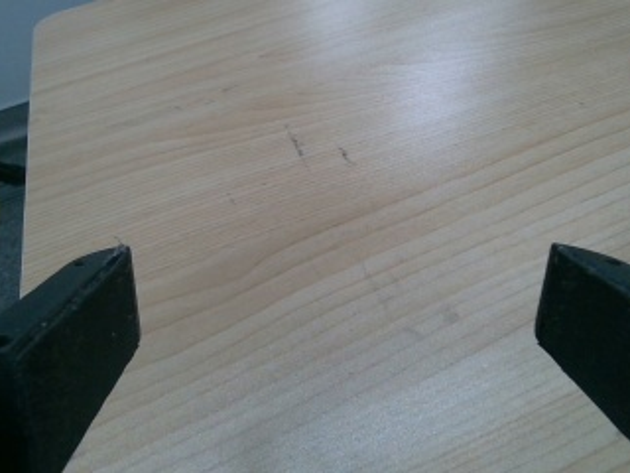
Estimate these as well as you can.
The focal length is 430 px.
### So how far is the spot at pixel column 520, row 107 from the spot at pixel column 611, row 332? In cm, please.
approximately 20.2 cm

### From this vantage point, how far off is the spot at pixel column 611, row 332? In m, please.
approximately 0.068 m

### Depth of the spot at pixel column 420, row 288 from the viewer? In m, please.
approximately 0.176 m

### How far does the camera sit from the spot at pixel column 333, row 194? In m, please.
approximately 0.211 m

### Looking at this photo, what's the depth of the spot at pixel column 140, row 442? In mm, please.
approximately 146 mm

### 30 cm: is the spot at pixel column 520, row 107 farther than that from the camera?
no

